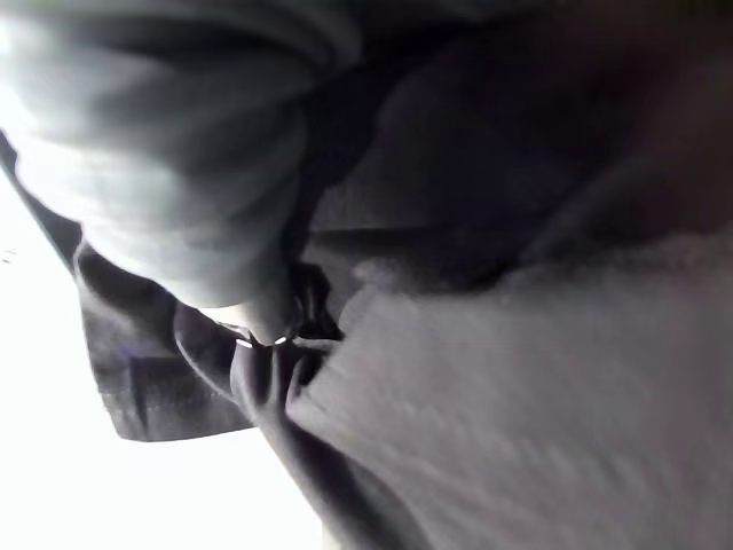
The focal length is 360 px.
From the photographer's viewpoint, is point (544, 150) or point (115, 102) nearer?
point (115, 102)

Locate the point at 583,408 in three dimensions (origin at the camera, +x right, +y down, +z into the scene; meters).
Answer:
(0.040, 0.020, 0.062)

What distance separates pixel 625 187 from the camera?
3.02 inches

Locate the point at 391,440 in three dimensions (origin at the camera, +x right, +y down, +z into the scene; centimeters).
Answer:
(0.9, 3.2, 7.8)

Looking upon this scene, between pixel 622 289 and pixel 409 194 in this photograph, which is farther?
pixel 409 194

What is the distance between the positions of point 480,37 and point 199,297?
0.081 metres

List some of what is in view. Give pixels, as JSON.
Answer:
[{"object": "cloth", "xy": [160, 379]}]

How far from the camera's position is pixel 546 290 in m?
0.068

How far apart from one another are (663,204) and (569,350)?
0.126 feet

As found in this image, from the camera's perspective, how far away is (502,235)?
8.6cm

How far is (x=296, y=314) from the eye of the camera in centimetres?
9.9

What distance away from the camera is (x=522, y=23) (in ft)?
0.243

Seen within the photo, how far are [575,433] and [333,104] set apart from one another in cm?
7.8

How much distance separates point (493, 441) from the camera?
6.7 cm

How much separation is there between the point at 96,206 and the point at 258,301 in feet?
0.121

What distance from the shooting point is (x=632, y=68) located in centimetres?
7.4

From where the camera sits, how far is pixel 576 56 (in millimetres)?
75

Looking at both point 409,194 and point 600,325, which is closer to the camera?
point 600,325
